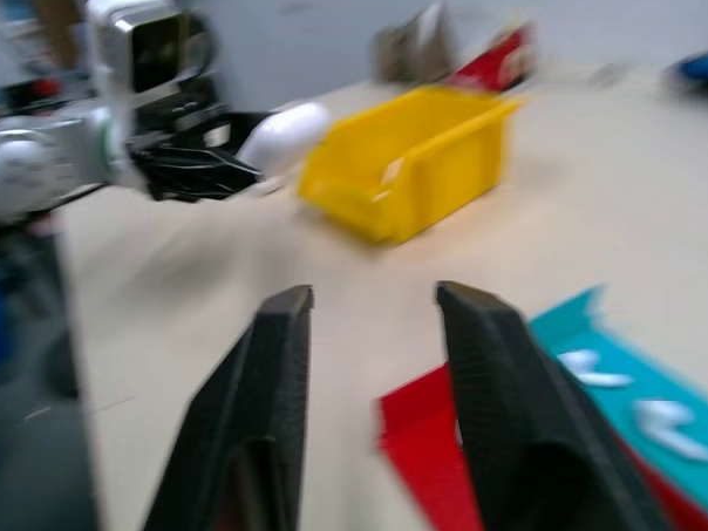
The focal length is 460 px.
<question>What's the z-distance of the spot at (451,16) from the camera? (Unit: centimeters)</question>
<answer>80.6</answer>
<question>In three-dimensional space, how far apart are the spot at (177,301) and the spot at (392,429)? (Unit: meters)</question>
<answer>0.221</answer>
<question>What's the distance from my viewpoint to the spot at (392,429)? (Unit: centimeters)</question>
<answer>23.0</answer>
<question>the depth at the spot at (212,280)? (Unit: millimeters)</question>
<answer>388</answer>
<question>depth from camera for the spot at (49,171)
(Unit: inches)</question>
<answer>12.1</answer>
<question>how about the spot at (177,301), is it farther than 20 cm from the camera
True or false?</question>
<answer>true</answer>
